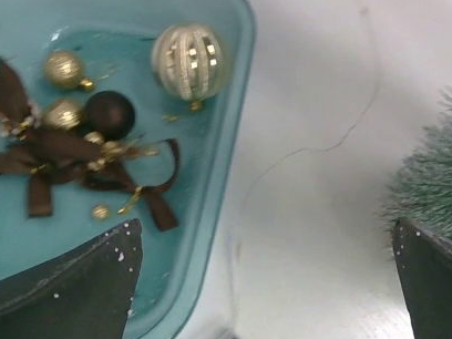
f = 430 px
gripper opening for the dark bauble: 5 centimeters.
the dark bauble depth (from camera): 39 centimeters.
